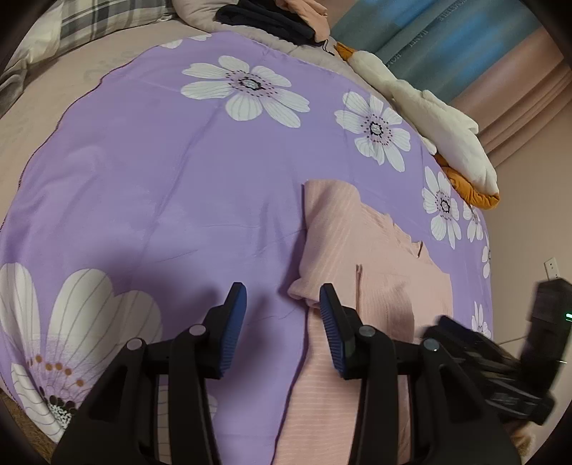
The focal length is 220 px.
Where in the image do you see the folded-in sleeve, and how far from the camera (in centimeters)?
[333,229], 21.4 centimeters

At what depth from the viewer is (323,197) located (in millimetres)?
246

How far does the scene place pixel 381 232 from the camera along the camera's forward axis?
0.315 meters

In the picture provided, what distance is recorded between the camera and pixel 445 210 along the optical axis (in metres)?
0.513

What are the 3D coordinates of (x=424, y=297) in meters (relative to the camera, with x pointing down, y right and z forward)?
(0.108, 0.235, 0.310)

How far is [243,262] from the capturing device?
18.8 cm

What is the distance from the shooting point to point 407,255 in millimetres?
326

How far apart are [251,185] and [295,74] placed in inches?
15.74

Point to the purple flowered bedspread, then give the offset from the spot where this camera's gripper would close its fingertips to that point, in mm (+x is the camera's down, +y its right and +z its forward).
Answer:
(179, 179), offset (-87, -102, 57)

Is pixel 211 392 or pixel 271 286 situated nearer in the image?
pixel 211 392

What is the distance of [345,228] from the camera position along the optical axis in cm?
21.7

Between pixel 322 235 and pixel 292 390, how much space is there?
0.147 metres

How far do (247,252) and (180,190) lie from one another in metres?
0.086

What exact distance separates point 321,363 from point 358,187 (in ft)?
0.907

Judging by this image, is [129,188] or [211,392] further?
[129,188]

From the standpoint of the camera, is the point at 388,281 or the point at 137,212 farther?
the point at 388,281

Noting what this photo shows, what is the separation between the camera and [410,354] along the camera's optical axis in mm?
66

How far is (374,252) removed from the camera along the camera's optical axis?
0.283 meters

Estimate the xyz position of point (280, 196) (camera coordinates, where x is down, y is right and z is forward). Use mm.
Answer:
(-42, -7, 245)
